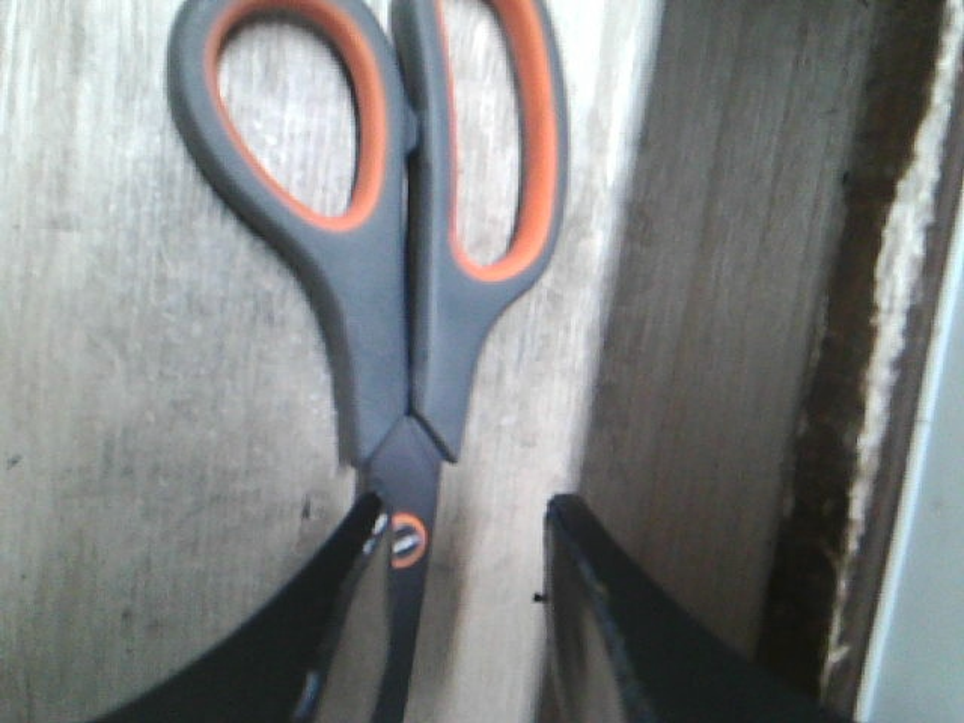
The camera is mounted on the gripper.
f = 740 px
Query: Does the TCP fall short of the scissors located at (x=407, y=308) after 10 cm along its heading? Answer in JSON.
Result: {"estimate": false}
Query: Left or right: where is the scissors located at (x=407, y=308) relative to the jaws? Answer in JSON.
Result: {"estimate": "left"}
